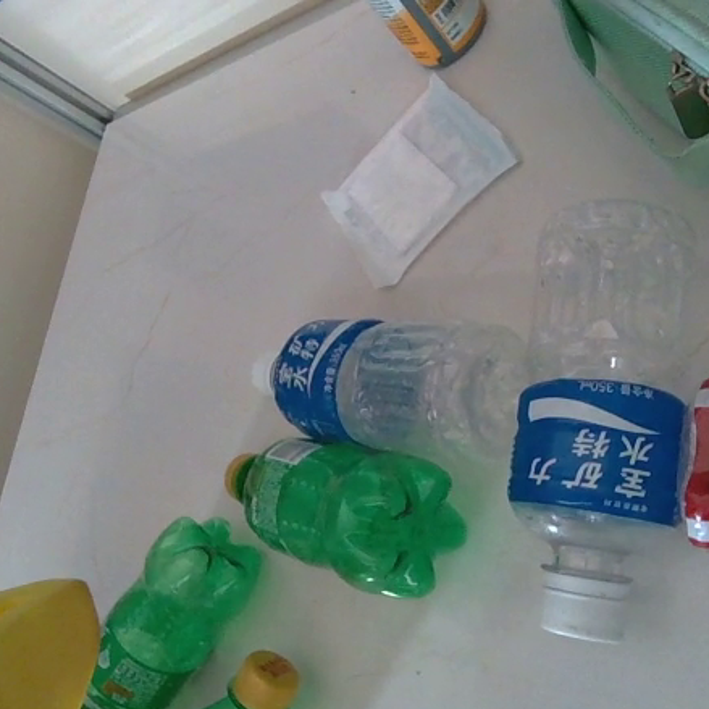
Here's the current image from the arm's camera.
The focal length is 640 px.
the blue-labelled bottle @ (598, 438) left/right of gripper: Right.
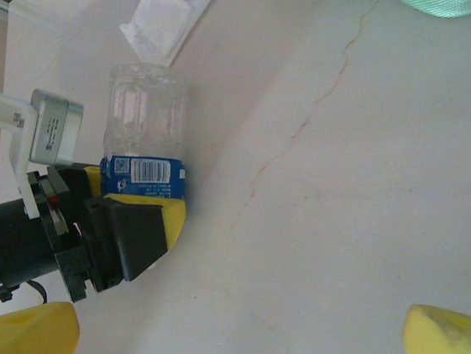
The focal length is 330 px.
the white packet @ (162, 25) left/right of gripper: Left.
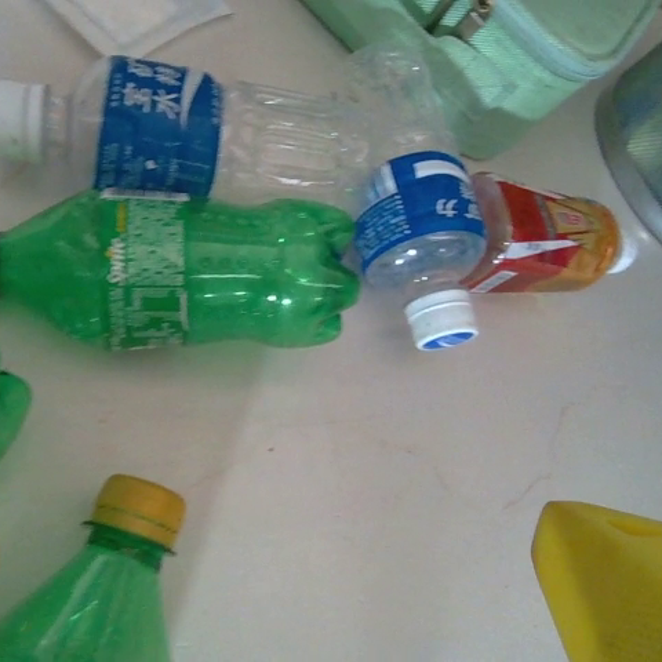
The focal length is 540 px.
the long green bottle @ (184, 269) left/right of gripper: Left.
